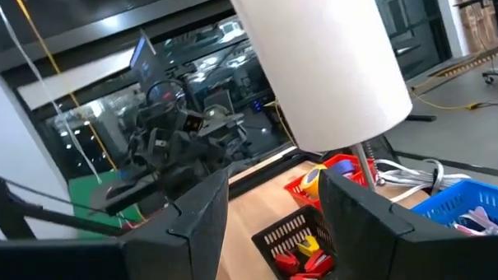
the blue basket near (471, 194) alignment move from the gripper's centerline ... right by 26.4 cm; down by 13.3 cm
end effector to the blue basket near (471, 194) axial ... 18.8 cm
